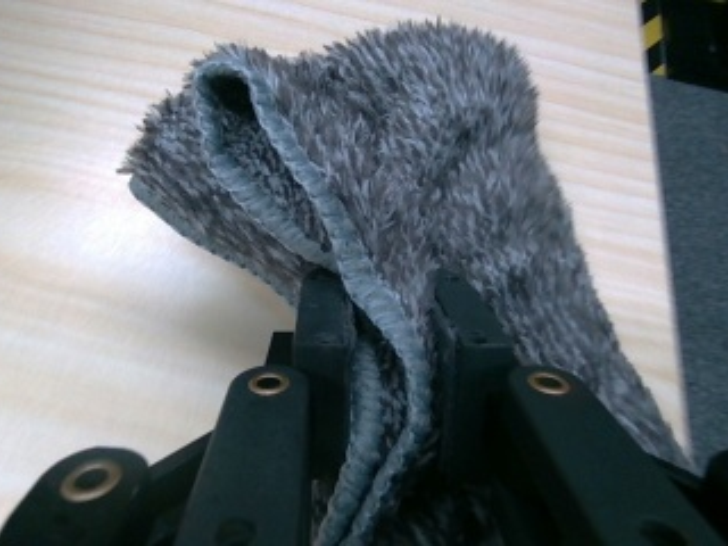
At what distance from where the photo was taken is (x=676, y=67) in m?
1.203

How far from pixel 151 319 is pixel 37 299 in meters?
0.031

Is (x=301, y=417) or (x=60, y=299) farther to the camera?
(x=60, y=299)

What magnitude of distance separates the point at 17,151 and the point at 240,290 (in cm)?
8.4

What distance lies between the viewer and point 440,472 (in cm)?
8.2

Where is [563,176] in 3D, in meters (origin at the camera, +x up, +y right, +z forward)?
(0.032, 0.066, 0.168)

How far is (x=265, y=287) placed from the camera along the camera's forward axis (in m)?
0.138

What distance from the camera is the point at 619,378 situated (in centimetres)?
9.9

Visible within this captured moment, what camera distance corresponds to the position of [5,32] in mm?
165

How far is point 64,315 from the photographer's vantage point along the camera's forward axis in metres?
0.127

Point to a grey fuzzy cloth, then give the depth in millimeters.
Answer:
(392, 192), 96 millimeters

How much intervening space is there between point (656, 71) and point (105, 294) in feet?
4.671

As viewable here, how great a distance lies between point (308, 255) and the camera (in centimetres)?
9.2

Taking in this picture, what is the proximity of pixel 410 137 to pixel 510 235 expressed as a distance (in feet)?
0.104

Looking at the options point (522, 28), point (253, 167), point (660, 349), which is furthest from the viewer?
point (522, 28)

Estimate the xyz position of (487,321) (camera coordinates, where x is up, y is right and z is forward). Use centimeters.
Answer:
(-0.8, 2.0, 8.1)

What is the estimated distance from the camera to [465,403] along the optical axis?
0.077 meters
